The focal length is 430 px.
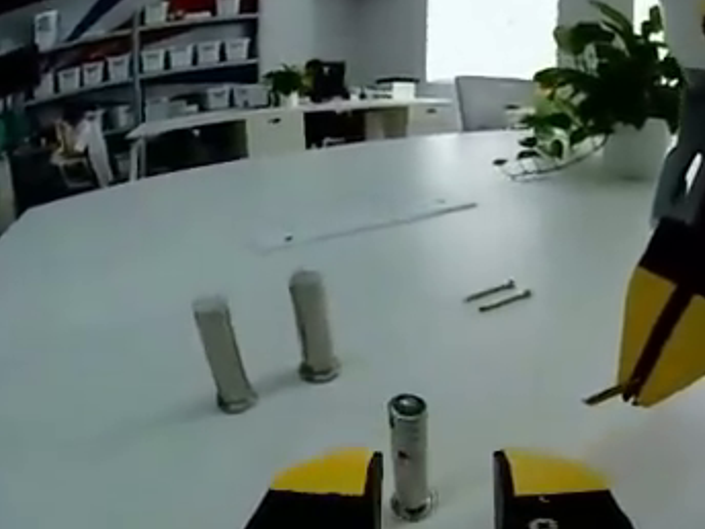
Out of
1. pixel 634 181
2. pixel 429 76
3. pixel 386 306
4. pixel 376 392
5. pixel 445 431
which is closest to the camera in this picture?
pixel 445 431

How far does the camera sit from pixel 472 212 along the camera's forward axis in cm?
53.2

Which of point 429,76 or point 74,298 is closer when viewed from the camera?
point 74,298

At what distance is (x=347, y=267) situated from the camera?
0.401 metres

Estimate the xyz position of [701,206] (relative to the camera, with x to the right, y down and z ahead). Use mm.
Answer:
(125, -22, 119)

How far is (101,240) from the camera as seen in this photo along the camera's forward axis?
0.527 meters

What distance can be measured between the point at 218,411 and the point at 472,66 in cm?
397.3

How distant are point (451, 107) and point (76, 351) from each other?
11.305 feet

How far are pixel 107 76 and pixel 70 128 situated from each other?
3.769 ft

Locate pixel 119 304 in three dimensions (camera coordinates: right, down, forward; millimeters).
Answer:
(-218, 36, 360)

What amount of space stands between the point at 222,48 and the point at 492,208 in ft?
16.960

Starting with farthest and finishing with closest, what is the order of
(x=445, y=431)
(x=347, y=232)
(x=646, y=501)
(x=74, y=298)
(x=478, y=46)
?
(x=478, y=46) > (x=347, y=232) > (x=74, y=298) > (x=445, y=431) > (x=646, y=501)

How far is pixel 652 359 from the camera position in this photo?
0.409 ft

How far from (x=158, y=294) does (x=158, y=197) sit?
1.353 feet

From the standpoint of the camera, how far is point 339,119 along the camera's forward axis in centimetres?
385.9

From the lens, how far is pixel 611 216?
50.4 cm

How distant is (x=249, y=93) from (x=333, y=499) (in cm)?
538.4

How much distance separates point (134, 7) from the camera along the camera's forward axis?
14.032ft

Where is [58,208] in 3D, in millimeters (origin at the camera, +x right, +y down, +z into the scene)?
(-620, -111, 745)

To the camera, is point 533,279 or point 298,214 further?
point 298,214

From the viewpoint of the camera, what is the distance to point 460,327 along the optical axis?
0.297 metres

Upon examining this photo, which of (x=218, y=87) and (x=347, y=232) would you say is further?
(x=218, y=87)

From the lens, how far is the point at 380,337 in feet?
0.964
